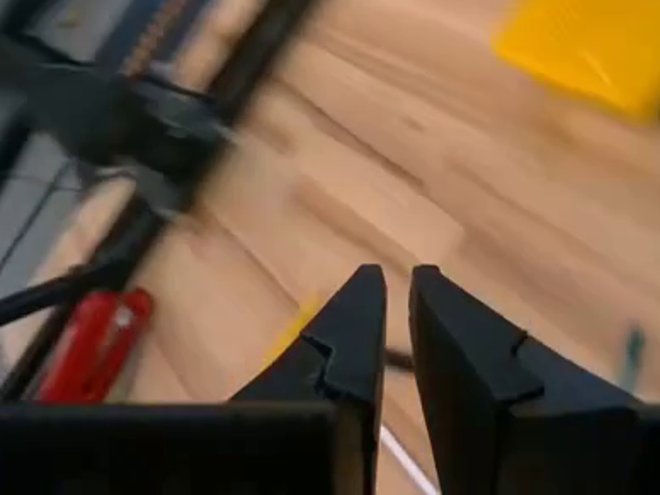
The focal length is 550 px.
the slotted yellow bin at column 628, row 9 side-to-side offset from the gripper axis (centimeters; count right as positive) = 19.5
the slotted yellow bin camera distance (centimeters) = 40.4
